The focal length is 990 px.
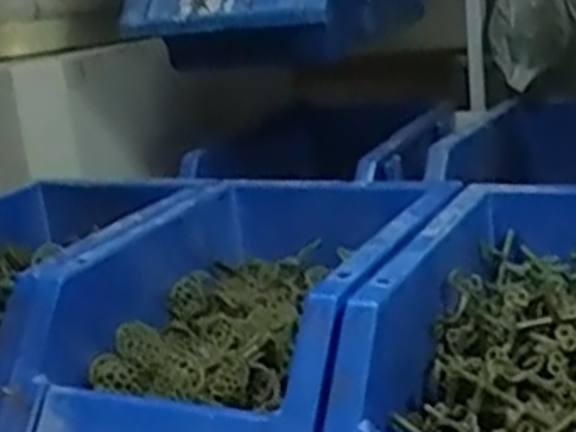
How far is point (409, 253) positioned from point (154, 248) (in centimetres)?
12.5

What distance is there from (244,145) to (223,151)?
2.6cm

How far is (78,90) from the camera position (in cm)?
59.1

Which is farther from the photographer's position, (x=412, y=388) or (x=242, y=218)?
(x=242, y=218)

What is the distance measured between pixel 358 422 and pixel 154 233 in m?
0.16

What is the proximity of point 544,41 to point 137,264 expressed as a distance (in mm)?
295

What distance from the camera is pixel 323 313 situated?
12.33 inches

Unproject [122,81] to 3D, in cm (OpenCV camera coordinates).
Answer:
(-10.3, -8.4, 61.4)

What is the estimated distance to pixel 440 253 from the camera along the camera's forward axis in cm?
35.5

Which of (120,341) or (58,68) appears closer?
(120,341)

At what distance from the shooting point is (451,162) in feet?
1.63

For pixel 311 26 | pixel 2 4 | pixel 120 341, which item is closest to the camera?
pixel 120 341

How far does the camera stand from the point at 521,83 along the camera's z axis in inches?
23.05

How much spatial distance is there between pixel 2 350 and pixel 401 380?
0.15 meters

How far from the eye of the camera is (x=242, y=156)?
61.2 cm

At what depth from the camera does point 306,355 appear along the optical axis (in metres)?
0.31

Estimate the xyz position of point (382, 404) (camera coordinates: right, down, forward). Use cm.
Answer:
(3.0, 5.9, 30.8)

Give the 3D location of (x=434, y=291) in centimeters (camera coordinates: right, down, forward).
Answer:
(5.2, 2.7, 35.0)

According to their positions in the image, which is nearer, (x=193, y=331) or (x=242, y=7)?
(x=193, y=331)

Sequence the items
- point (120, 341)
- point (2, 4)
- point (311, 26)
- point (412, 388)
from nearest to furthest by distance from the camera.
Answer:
1. point (412, 388)
2. point (120, 341)
3. point (311, 26)
4. point (2, 4)

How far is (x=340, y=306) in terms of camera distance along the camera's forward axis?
0.31 m

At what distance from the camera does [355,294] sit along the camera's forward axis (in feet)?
1.03

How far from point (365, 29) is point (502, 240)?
0.15 meters
